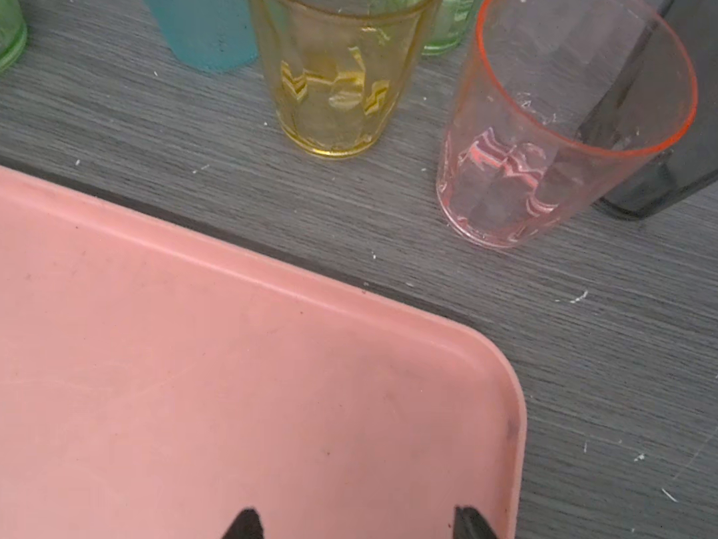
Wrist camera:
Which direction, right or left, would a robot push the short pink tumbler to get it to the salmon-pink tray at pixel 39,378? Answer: Left.
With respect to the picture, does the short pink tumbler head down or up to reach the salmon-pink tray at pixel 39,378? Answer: Down.
